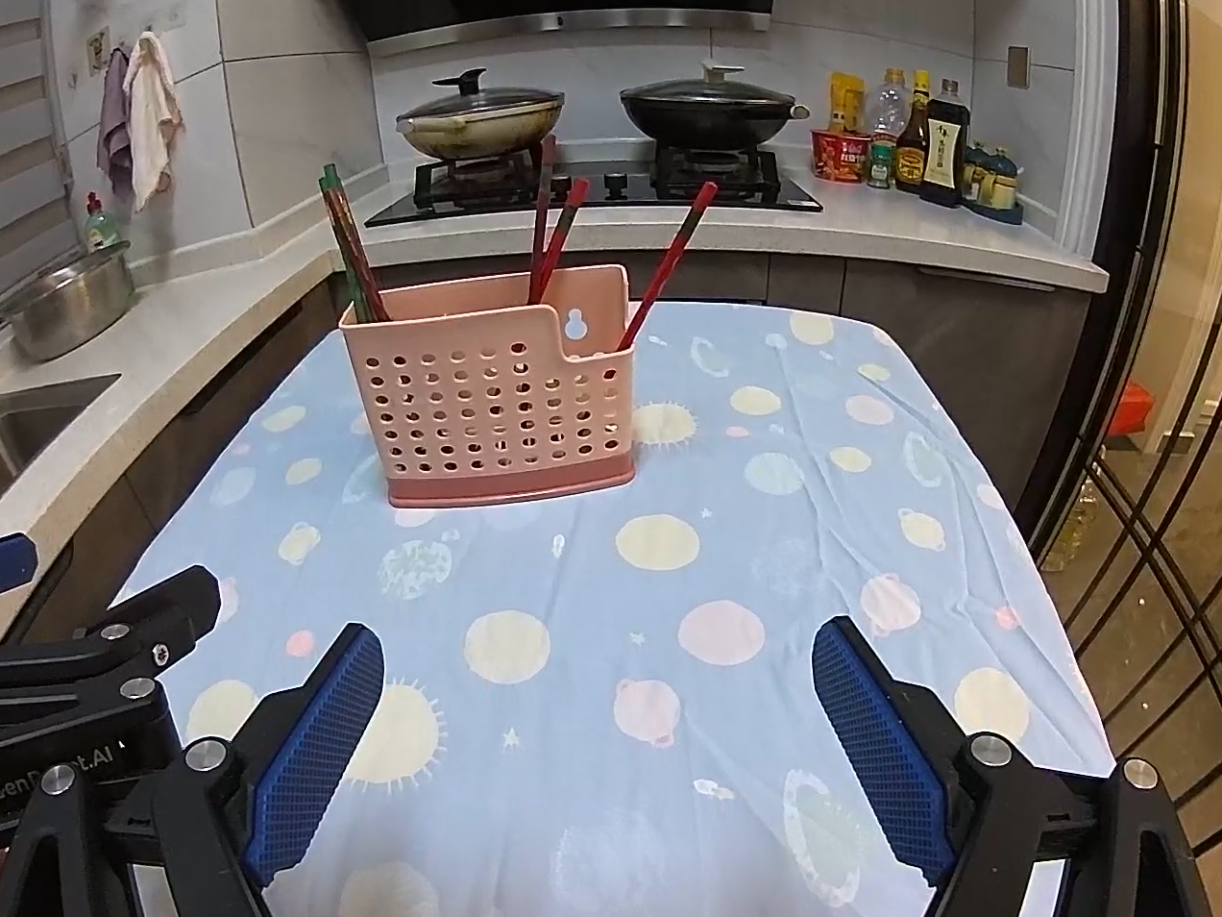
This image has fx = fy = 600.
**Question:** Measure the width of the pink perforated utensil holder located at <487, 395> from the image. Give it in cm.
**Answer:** I'd say 18.0 cm.

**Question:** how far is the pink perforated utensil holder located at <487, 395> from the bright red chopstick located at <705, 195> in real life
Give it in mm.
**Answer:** The distance is about 188 mm.

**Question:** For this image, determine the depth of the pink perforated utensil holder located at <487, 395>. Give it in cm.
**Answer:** The pink perforated utensil holder located at <487, 395> sits about 37.5 cm away.

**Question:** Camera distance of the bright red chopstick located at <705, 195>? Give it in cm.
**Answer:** I'd estimate 33.9 cm.

